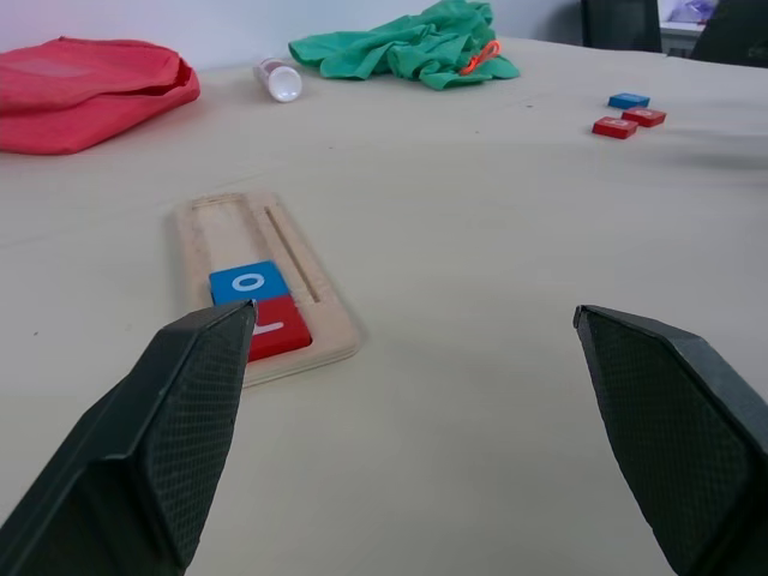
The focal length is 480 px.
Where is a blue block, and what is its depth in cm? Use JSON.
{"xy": [259, 282], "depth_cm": 21.5}
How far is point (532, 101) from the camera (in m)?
0.519
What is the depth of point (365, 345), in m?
0.191
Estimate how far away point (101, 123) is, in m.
0.402
